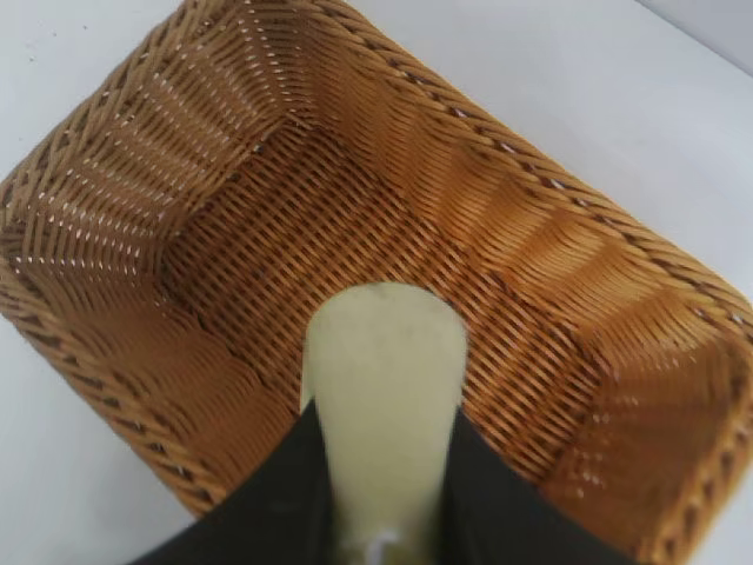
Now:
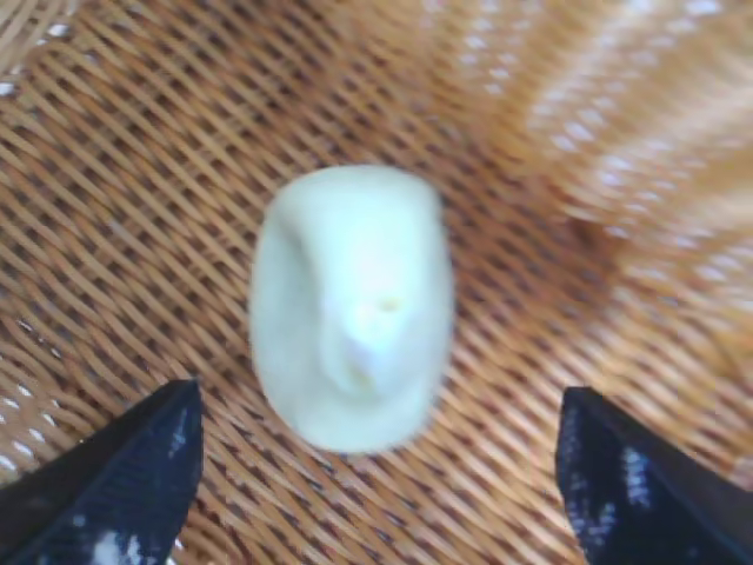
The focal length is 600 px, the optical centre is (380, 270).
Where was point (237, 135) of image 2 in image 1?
[318, 225]
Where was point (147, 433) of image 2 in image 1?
on the gripper
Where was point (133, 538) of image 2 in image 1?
on the gripper
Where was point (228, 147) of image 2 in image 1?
[313, 232]
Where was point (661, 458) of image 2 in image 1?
on the gripper
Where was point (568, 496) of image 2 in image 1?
on the gripper
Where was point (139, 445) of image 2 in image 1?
on the gripper
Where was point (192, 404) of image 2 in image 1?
on the gripper
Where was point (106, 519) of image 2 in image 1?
on the gripper
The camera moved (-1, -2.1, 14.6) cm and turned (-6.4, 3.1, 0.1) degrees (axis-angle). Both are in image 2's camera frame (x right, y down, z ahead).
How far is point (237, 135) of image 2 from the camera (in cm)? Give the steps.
In image 1: (318, 225)
Lens distortion: small
Corrected for the turn = (318, 225) rotated by (6.4, -3.1, -0.1) degrees = (284, 156)
Parallax in x = 284 − 237 = 47 px
Pixels from centre = 284 − 380 = -96 px
Depth = (focal length × move right − pixels from centre × move ahead) / parallax = (600 × (-1) − (-96) × 14.6) / 47 = (-600 − (-1401.6)) / 47 = 801.6 / 47 = 17.1 cm
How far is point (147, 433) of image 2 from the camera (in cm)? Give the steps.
In image 1: it moves with the camera, so can't triangulate
Depth ≈ 9.5 cm
